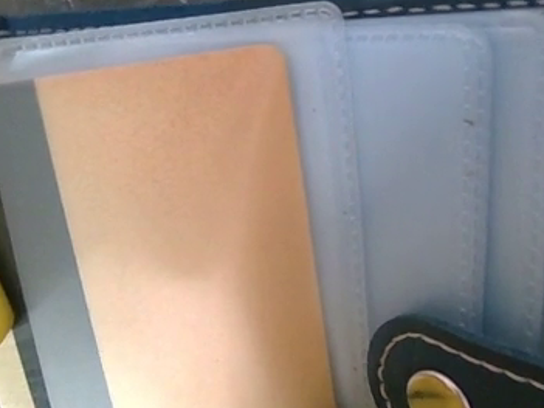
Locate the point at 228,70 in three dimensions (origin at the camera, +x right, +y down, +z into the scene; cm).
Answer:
(-0.6, -1.7, 8.1)

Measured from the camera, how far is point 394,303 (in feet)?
0.261

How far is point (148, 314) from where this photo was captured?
0.095m

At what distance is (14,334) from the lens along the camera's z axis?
108 millimetres

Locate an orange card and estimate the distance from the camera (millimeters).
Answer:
(186, 242), 89 millimeters

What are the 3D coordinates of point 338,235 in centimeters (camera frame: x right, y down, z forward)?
(0.9, 0.4, 8.1)

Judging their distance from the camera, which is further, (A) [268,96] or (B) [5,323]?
(B) [5,323]

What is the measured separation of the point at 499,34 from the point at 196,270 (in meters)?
0.052

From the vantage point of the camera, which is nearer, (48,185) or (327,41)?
(327,41)

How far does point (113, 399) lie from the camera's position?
0.103 meters

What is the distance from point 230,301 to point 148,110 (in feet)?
0.097

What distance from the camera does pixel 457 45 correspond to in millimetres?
69

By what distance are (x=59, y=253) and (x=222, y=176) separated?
32 millimetres

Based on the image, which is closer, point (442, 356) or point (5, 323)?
point (442, 356)

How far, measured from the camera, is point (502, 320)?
0.072 m

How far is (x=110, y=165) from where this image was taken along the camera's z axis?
0.299ft

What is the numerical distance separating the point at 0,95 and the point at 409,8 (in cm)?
6.2

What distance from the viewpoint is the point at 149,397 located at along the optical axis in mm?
100
